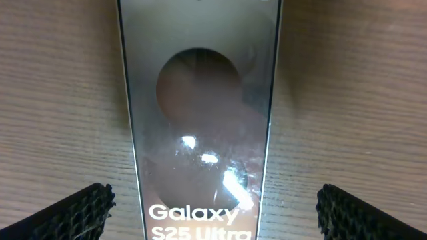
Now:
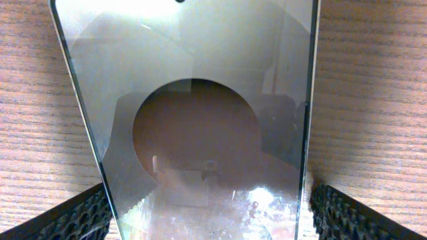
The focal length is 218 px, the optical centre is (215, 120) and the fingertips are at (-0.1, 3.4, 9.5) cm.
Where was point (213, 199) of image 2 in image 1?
[206, 137]
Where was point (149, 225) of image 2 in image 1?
[158, 156]
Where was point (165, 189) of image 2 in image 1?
[173, 125]
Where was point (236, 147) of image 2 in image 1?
[226, 100]
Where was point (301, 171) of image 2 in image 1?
[268, 120]
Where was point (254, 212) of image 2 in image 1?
[234, 149]
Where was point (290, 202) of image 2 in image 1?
[260, 142]
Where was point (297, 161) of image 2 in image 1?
[265, 112]
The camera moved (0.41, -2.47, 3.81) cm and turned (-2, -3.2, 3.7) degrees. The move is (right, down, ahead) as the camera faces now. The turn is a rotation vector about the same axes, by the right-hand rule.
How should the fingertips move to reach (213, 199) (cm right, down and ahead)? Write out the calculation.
Same point in image 1: (206, 137)
Lens distortion: small
Corrected for the turn = (206, 137) rotated by (2, 3.2, -3.7) degrees = (219, 130)
Parallax in y = 130 − 199 = -69 px
Pixels from centre = 130 − 120 = 10 px
Depth = (focal length × move down − pixels from centre × move ahead) / parallax = (218 × (-2.47) − 10 × 3.81) / (-69) = (-538.46 − 38.1) / (-69) = -576.56 / (-69) = 8.4 cm
Right of the camera = (x − centre x) × depth / focal length = (213 − 215) × 8.4 / 218 = -0.1 cm
Down from the camera = (y − centre y) × depth / focal length = (199 − 120) × 8.4 / 218 = 3.0 cm
From the fingertips = (right, down, depth) − fingertips = (-0.1, 3.0, 8.4) − (-0.1, 3.4, 9.5) = (0.0, -0.4, -1.1) cm
Between the fingers? yes
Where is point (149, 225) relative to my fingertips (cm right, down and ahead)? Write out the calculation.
Same point in image 1: (158, 156)
Lens distortion: small
Corrected for the turn = (158, 156) rotated by (2, 3.2, -3.7) degrees = (173, 151)
Parallax in y = 151 − 225 = -74 px
Pixels from centre = 151 − 120 = 31 px
Depth = (focal length × move down − pixels from centre × move ahead) / parallax = (218 × (-2.47) − 31 × 3.81) / (-74) = (-538.46 − 118.11) / (-74) = -656.57 / (-74) = 8.9 cm
Right of the camera = (x − centre x) × depth / focal length = (149 − 215) × 8.9 / 218 = -2.7 cm
Down from the camera = (y − centre y) × depth / focal length = (225 − 120) × 8.9 / 218 = 4.3 cm
From the fingertips = (right, down, depth) − fingertips = (-2.7, 4.3, 8.9) − (-0.1, 3.4, 9.5) = (-2.6, 0.9, -0.6) cm
Between the fingers? maybe
